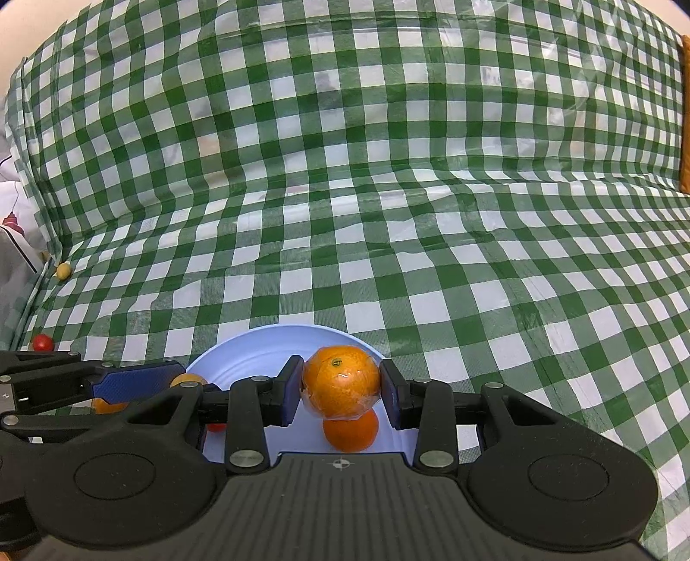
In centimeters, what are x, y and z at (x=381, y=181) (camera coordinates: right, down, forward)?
(5.6, -14.8, 42.9)

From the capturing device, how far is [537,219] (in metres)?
0.36

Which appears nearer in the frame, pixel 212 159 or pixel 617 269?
pixel 617 269

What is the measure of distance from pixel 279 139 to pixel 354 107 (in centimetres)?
11.5

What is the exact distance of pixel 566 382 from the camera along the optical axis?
0.22m

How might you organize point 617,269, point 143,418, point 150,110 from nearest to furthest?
point 143,418
point 617,269
point 150,110

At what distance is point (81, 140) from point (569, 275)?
0.71m

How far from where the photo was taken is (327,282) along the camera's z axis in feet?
1.05

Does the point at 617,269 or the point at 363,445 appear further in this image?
the point at 617,269

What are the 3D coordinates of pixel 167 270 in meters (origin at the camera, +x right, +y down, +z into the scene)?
(-0.215, -0.022, 0.361)

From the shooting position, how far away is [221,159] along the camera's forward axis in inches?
16.67

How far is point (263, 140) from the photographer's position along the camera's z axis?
41.5 cm

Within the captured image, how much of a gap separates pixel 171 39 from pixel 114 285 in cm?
35.5

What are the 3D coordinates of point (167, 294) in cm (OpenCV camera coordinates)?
(-19.8, 0.6, 33.0)

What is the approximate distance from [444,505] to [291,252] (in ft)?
1.08

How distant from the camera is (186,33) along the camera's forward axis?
304 millimetres

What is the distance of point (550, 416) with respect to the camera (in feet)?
0.21

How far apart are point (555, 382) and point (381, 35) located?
1.501ft

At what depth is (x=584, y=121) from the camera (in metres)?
0.38

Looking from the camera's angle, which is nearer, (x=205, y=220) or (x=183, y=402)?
(x=183, y=402)

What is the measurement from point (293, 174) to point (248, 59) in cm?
18.7

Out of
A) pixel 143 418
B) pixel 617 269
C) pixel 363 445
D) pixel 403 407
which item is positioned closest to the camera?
pixel 143 418

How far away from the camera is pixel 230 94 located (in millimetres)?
369
